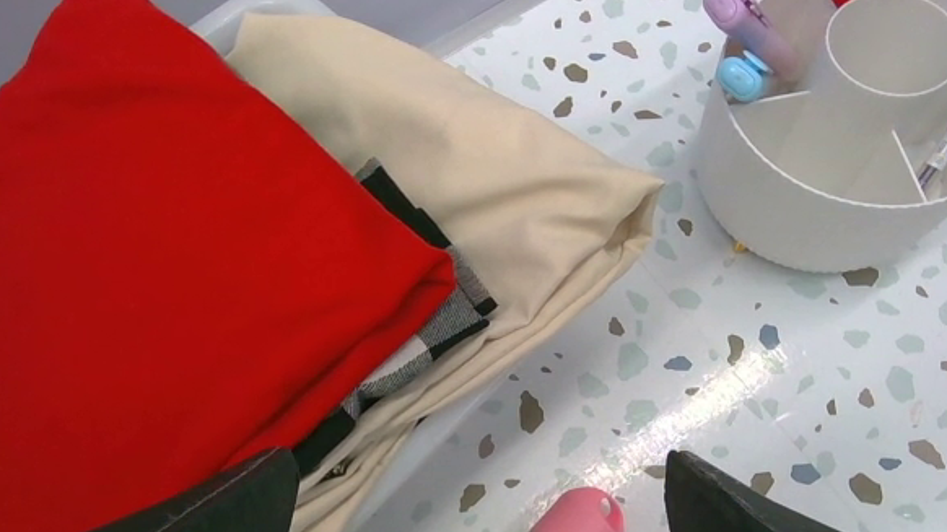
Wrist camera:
What left-right shift would put the TCP in line with the blue marker at (x=741, y=75)? Round it. Reply in plain English.
Probably 12 cm right.

The purple marker at (x=741, y=13) — depth? Round it. Reply in plain English.
Looks like 29 cm.

After a 50 cm push forward along its pointing axis, is the end effector still shy of the blue marker at (x=741, y=75)?
no

Is the gripper to the left of the purple marker at (x=741, y=13) in the image?
yes

